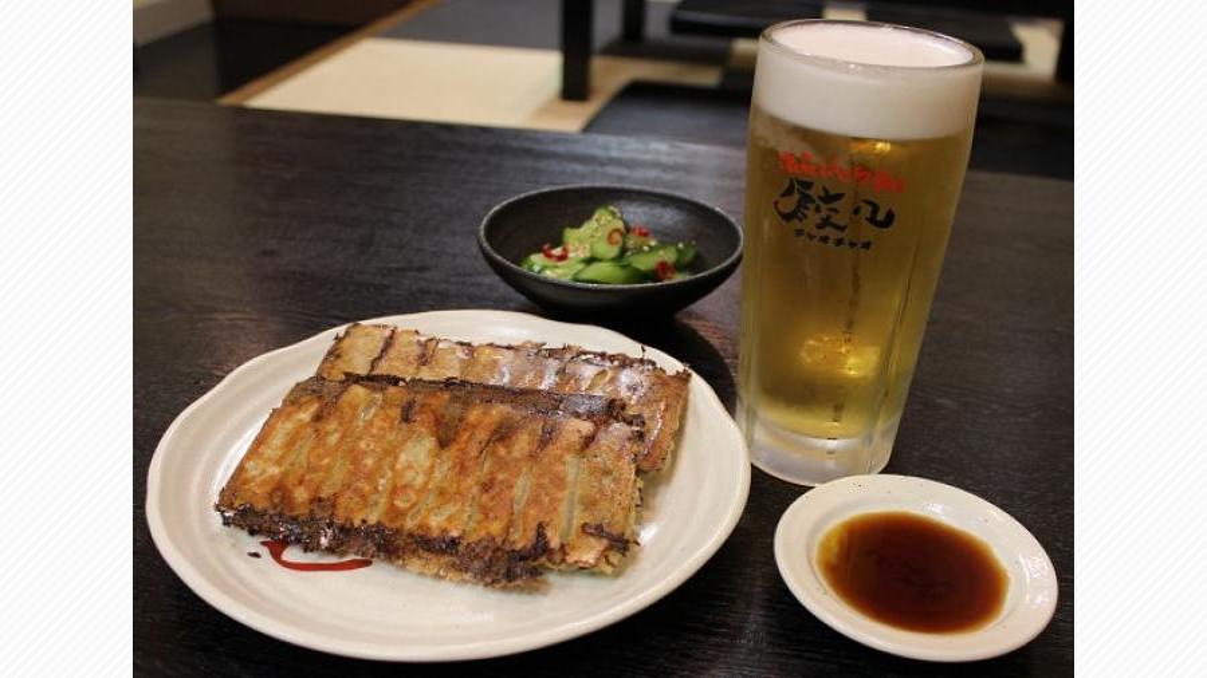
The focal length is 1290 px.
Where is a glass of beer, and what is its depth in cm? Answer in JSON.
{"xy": [844, 233], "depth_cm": 45.9}
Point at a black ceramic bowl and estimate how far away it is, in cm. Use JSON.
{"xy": [636, 208], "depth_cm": 66.2}
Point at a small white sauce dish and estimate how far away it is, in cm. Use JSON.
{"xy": [936, 507], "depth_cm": 46.7}
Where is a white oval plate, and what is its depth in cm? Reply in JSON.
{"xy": [404, 595], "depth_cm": 43.1}
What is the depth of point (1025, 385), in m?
0.577
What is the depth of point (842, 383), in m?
0.494
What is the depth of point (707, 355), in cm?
59.1
